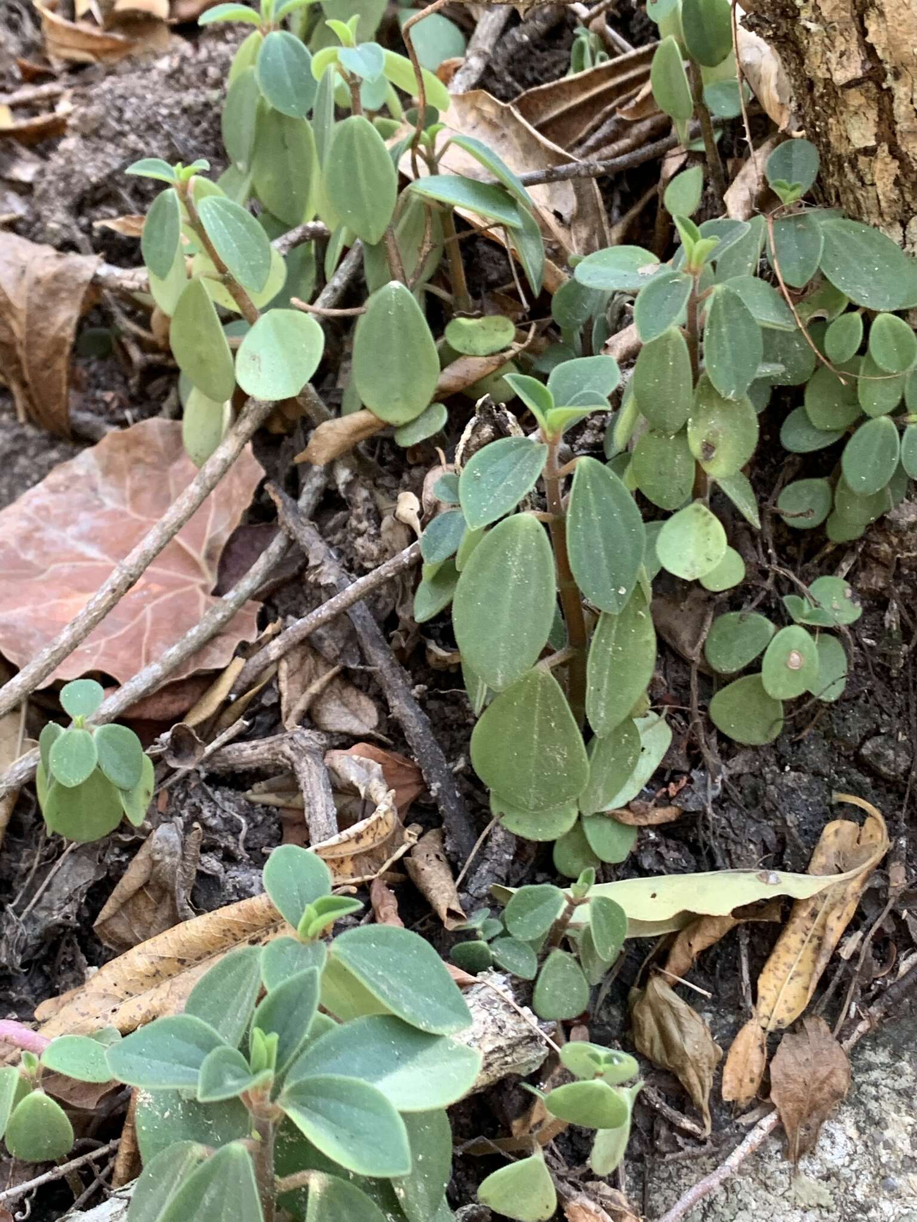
Operator: What's the distance from my viewpoint to the dry brown leaf at (676, 1040)? In mm, please.
Robot: Roughly 345 millimetres.
Operator: What's the distance from my viewpoint to the spot at pixel (367, 345)? In mm, please.
Robot: Roughly 384 millimetres.
Operator: What's the distance from my viewpoint to the plant stem at (568, 587)? In mm, please.
Robot: Roughly 345 millimetres.
Operator: What's the distance from my viewpoint to the curled dry leaf at (814, 928)? In mm, please.
Robot: Roughly 361 millimetres.
Operator: What's the distance from my viewpoint to the rosette of leaves at (549, 943)? In mm, please.
Robot: Roughly 342 millimetres.
Operator: What's the distance from my viewpoint to the green leaf at (394, 1061)? In mm, please.
Robot: Roughly 275 millimetres.
Operator: What's the depth to the peperomia plant at (91, 770)? In mm, please.
Robot: Close to 353 millimetres.
